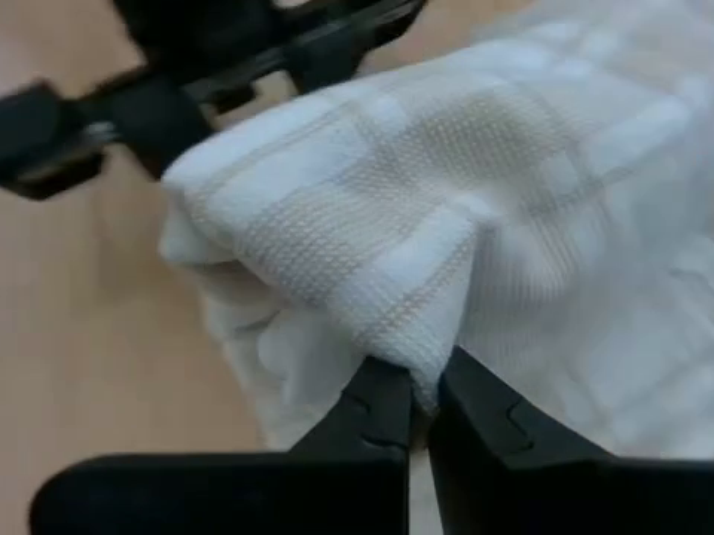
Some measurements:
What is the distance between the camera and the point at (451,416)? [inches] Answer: Approx. 3.0 inches
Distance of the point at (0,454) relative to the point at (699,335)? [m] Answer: Approx. 0.263 meters
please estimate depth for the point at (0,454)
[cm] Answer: Approx. 18.8 centimeters
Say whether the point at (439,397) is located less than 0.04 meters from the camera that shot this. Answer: No
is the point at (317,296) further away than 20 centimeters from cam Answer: No
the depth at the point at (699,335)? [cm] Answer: Approx. 16.5 centimeters
